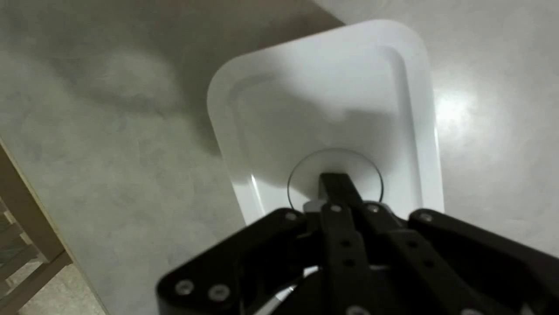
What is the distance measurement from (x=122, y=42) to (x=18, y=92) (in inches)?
5.53

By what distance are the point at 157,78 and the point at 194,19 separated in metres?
0.072

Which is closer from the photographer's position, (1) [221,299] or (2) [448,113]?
(1) [221,299]

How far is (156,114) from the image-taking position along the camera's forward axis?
1.124 ft

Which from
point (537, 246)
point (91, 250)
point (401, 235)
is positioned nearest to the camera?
point (401, 235)

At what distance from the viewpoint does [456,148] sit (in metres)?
0.319

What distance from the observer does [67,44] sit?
32.2 cm

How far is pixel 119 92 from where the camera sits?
0.337 m

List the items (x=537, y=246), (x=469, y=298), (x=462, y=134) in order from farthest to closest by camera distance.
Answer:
(x=537, y=246), (x=462, y=134), (x=469, y=298)

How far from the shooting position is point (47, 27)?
31.7 cm

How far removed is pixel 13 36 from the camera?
12.79 inches

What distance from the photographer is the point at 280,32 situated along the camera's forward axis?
11.57 inches

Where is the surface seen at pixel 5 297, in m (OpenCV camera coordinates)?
(-0.567, 0.285, 0.661)

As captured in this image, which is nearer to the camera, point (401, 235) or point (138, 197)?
point (401, 235)

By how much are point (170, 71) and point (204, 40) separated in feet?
0.157

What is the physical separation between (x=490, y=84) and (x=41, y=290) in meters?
2.062

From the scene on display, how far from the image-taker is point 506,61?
28.3cm

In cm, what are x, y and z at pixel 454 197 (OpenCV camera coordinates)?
(18.5, 4.1, 34.1)

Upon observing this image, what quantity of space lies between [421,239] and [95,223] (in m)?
0.424

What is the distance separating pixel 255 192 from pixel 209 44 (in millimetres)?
182

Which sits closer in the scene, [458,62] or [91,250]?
[458,62]

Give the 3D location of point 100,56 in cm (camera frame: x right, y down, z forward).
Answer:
(-18.3, -10.3, 32.4)

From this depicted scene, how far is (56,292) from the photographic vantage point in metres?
1.607
